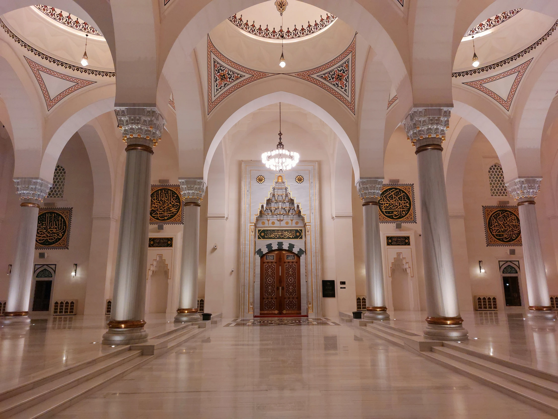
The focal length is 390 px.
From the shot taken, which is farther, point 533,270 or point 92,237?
point 92,237

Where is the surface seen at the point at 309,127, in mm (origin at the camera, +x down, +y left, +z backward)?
(-2264, -836, -10703)

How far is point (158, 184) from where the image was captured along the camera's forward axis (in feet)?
35.7

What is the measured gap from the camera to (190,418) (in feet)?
6.28

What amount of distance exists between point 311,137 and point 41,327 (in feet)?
25.4

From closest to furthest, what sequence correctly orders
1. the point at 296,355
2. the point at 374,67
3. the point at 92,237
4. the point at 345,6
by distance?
the point at 296,355
the point at 345,6
the point at 374,67
the point at 92,237

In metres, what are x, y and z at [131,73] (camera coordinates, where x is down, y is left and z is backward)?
(-1.51, 1.64, -4.32)

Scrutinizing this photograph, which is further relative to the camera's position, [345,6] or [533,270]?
[533,270]

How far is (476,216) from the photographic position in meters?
10.7

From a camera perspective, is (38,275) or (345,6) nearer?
(345,6)

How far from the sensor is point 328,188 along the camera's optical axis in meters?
10.7

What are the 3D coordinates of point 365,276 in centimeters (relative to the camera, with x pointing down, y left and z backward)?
(126, -163, -727)

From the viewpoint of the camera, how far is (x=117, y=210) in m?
10.3

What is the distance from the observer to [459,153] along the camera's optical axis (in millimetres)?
9555

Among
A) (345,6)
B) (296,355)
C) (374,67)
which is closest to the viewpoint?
(296,355)

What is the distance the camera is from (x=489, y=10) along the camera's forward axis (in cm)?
456

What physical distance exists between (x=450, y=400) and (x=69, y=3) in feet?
17.3

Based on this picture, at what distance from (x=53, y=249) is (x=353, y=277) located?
26.3 ft

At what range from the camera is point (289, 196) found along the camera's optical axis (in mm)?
10688

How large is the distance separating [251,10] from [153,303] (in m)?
7.55

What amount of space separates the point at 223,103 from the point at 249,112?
2.36 ft

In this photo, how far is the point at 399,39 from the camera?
4523 mm

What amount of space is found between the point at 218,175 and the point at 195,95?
12.5ft
